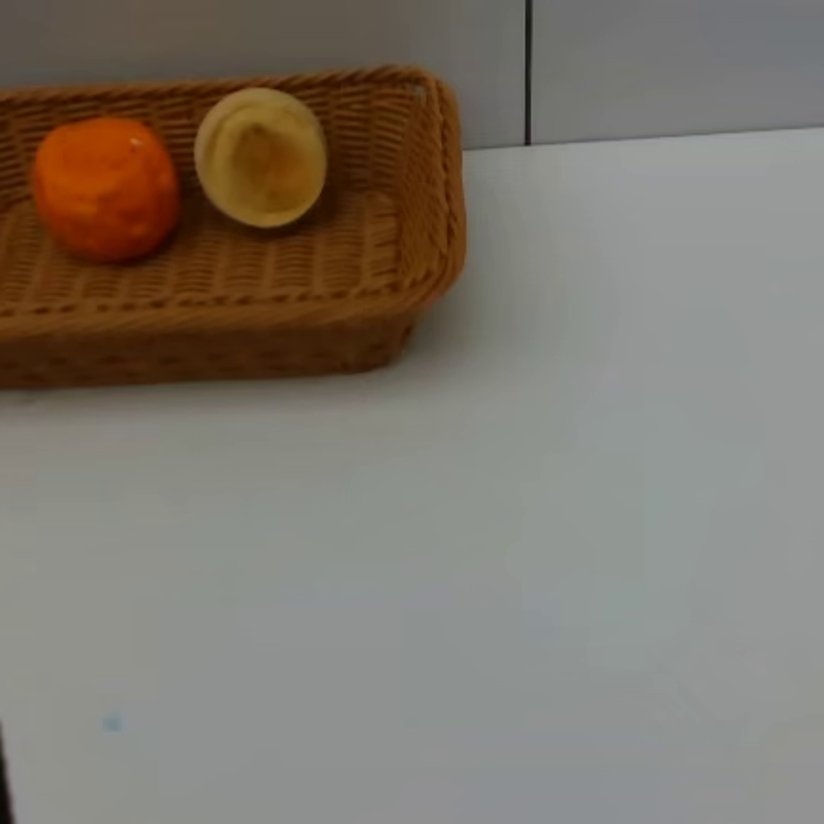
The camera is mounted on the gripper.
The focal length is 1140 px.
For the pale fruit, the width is 6.3 centimetres.
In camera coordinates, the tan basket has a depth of 47.4 centimetres.
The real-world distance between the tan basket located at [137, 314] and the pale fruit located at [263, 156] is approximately 13.2 centimetres.
